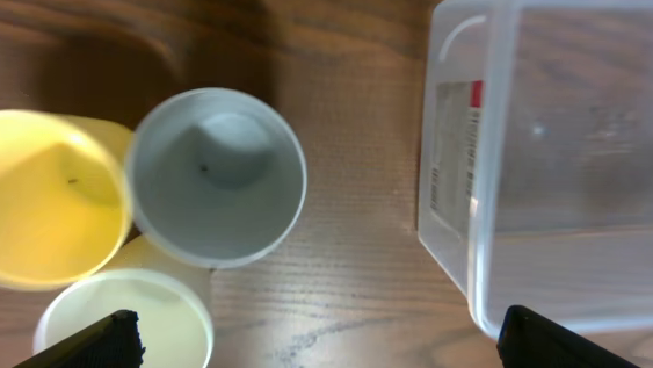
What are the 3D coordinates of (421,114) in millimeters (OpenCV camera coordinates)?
(63, -46, 255)

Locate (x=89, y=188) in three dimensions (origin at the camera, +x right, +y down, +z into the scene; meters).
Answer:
(-0.148, 0.003, 0.228)

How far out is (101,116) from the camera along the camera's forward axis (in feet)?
0.730

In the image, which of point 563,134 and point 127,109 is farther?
point 563,134

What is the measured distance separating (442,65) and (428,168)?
0.062 meters

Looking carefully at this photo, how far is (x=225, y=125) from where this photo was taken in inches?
9.28

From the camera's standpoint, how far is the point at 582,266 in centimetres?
30.9

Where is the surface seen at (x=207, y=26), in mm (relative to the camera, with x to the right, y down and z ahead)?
(-71, -93, 222)

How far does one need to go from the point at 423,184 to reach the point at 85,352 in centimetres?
21.1

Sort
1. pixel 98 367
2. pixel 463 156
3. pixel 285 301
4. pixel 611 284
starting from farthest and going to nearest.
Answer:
pixel 611 284 > pixel 285 301 > pixel 463 156 > pixel 98 367

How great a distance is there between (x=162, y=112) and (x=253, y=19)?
96mm

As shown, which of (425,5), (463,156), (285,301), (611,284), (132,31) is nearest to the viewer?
(463,156)

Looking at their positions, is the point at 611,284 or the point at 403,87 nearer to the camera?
the point at 403,87

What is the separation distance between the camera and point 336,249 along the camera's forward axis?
269 millimetres

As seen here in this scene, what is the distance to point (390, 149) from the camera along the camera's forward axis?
25.8 cm

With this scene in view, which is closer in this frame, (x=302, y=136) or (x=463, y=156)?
(x=463, y=156)

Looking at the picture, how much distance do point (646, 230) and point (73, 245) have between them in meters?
0.408

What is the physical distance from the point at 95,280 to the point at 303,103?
0.497ft

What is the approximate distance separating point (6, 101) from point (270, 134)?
155mm

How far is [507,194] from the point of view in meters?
0.281

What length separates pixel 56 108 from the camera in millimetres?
217

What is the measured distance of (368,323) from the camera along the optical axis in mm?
287

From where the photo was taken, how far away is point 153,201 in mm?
173
